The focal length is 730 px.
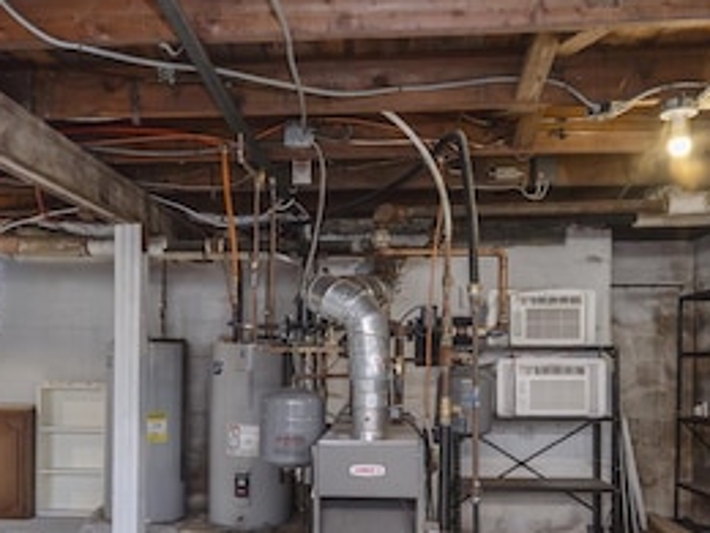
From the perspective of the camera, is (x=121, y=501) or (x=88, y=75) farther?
(x=121, y=501)

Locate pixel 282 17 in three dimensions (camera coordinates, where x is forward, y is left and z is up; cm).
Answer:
(218, 22, 70)

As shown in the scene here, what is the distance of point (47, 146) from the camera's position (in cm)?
310

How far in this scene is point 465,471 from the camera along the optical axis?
5292 millimetres

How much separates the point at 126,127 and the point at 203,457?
318 centimetres

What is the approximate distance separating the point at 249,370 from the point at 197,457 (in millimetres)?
1324

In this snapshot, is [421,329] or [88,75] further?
[421,329]

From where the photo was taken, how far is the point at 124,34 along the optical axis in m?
2.36

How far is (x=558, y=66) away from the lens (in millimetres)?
3002

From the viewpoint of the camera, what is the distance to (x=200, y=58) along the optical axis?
234cm

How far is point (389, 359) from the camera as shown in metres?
3.49

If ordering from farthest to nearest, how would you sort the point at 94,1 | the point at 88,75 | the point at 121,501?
the point at 121,501, the point at 88,75, the point at 94,1

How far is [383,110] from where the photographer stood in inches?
122

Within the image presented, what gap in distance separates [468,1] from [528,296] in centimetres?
291

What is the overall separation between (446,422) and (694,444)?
283 cm

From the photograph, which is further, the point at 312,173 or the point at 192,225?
the point at 192,225

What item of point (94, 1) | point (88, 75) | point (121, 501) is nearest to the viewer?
point (94, 1)

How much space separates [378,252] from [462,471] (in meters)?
1.82

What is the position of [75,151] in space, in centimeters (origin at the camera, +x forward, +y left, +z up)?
(340, 132, 52)

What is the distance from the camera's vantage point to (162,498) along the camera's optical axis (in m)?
5.19

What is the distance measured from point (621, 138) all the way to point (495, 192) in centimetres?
125

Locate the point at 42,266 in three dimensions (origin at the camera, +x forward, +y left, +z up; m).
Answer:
(6.05, 2.67, -0.02)

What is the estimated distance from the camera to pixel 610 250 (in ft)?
17.9
